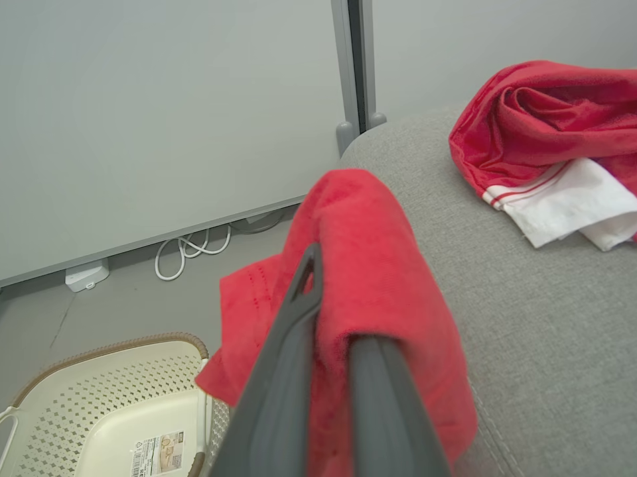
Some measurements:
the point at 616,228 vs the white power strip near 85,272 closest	point at 616,228
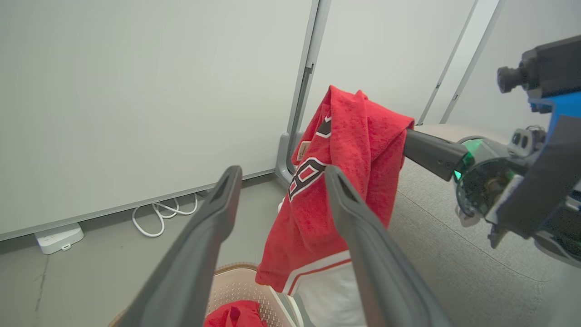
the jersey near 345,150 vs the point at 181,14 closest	jersey near 345,150
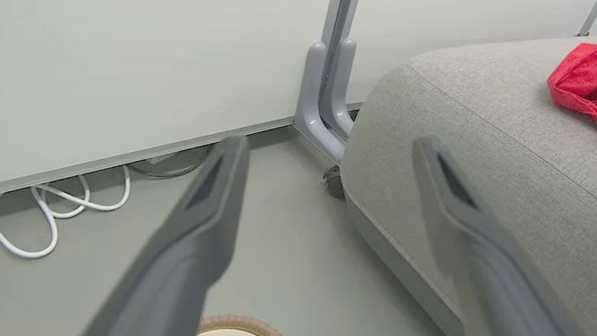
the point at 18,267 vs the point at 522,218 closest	point at 522,218
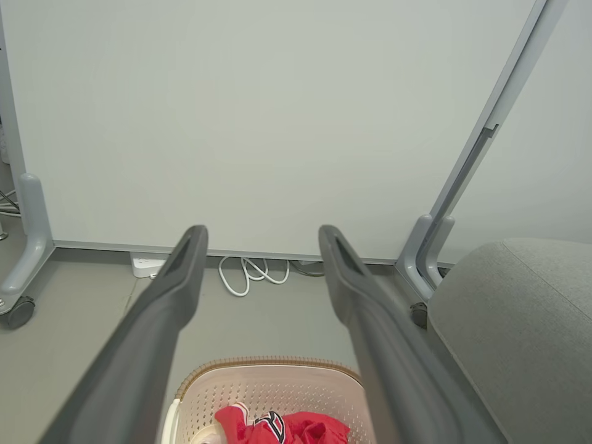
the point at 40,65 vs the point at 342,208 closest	point at 40,65
